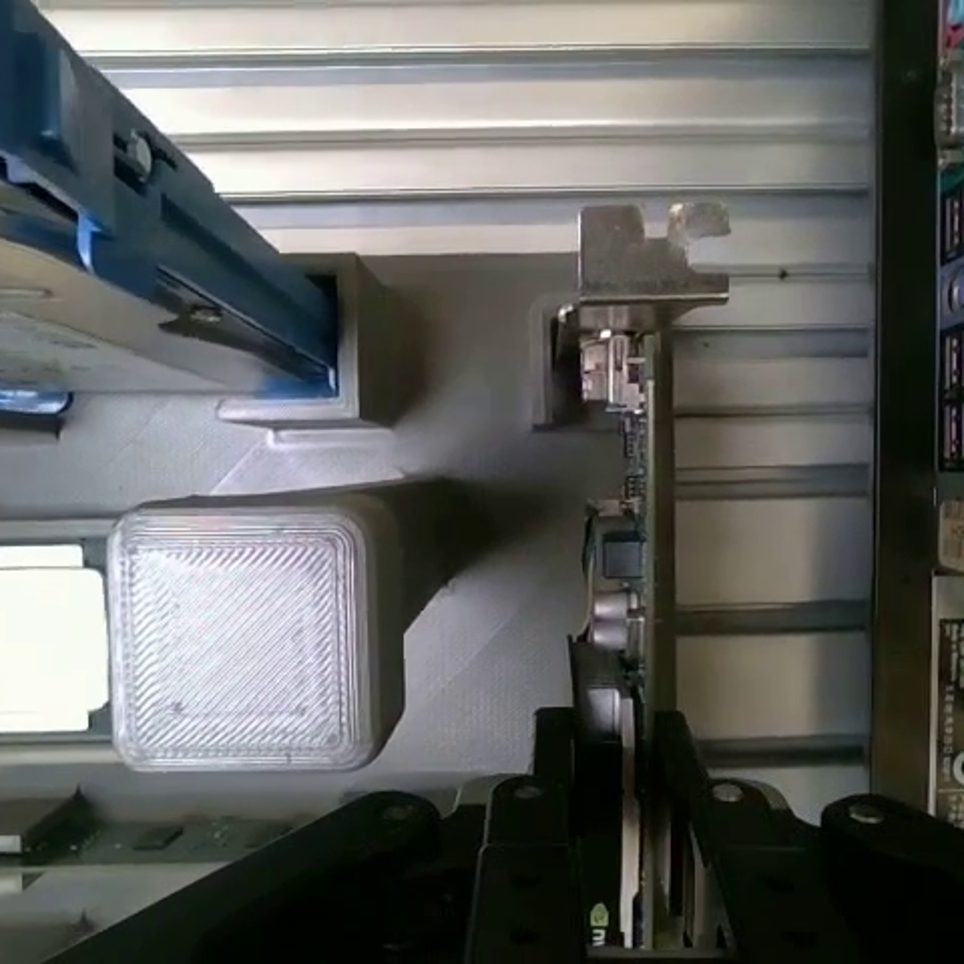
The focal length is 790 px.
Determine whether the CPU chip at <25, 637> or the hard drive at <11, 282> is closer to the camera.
the hard drive
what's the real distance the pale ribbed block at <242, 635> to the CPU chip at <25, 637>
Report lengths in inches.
6.6 in
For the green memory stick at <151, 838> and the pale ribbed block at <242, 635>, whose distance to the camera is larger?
the green memory stick
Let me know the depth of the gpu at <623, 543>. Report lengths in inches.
5.9 in
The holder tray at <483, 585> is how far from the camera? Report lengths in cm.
22.3 cm
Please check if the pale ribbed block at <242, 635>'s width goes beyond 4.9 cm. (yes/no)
no
